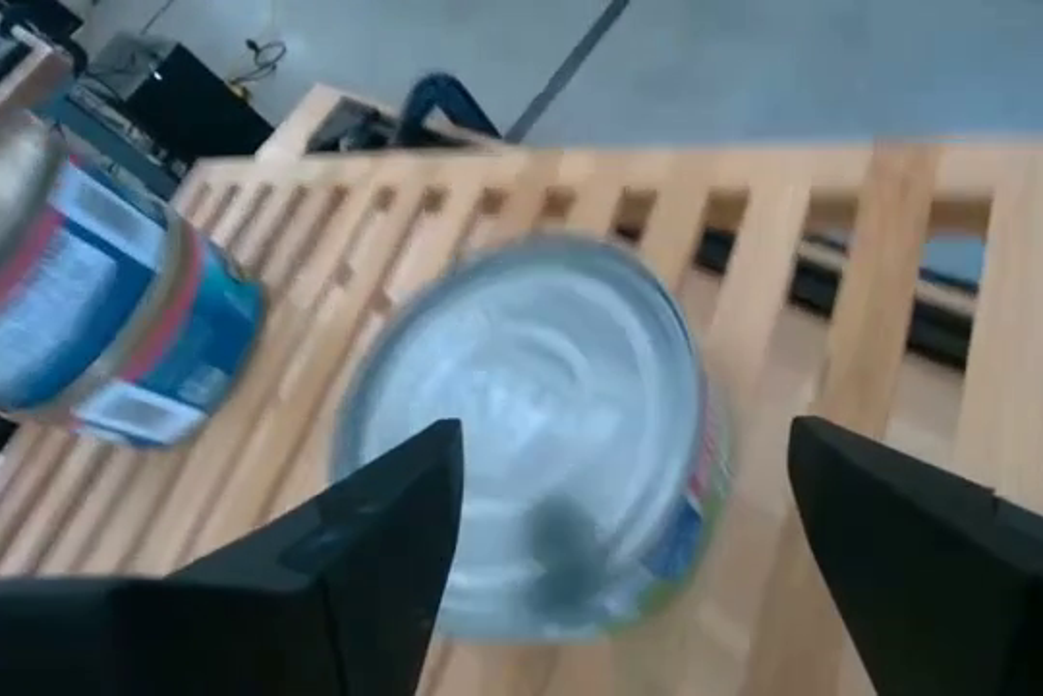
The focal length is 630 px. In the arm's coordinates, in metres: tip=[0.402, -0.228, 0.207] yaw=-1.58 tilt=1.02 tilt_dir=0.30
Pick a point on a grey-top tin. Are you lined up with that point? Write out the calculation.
Grey-top tin: at (539, 348)
Going straight down, the gripper lands at: (641, 472)
Gap right in the image: about -0.020 m
Gap up in the image: about 0.031 m
Image right, in the arm's axes = (cos(yaw), sin(yaw)) = (cos(-1.58), sin(-1.58)) = (-0.009, -1.000)
Image up, in the arm's axes = (-sin(yaw), cos(yaw)) = (1.000, -0.009)
Move = gap right * image right + gap up * image up = -0.020 * (-0.009, -1.000) + 0.031 * (1.000, -0.009) = (0.031, 0.020) m
Target = tip + move = (0.402, -0.228) + (0.031, 0.020) = (0.433, -0.208) m
Distance to move = sqrt(0.031^2 + 0.020^2) = 0.037 m
Lined up (within 0.02 m)? 0.037 >= 0.02, so no
